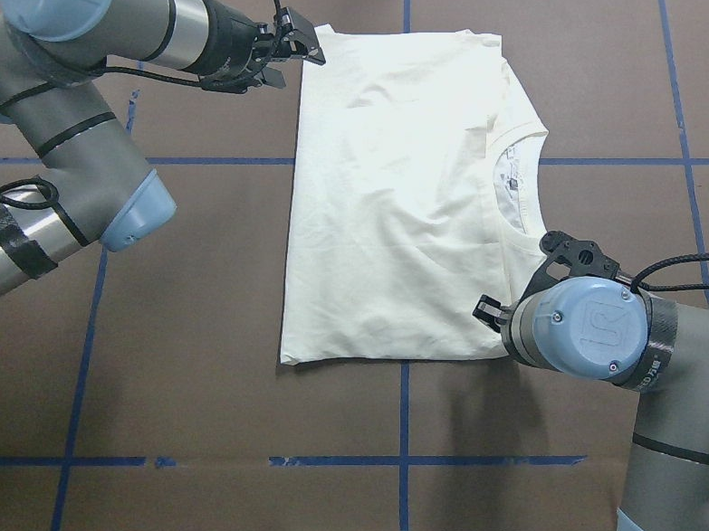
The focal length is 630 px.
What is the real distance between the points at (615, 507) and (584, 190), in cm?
40.9
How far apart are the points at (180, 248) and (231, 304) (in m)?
0.109
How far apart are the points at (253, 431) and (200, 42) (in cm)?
45.4
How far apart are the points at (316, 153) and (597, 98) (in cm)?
42.0
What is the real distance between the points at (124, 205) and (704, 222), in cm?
71.7
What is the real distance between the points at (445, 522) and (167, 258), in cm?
48.9
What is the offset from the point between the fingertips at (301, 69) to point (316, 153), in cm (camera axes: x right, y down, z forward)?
-0.1, 8.6, 11.9
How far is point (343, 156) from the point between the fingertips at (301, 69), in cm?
15.0
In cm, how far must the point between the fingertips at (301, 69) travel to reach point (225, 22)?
16.1
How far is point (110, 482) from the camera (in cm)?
74.1
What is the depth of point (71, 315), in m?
0.818
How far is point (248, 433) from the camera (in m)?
0.765
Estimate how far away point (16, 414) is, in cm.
76.6
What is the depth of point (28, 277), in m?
0.549
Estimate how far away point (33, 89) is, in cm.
53.2
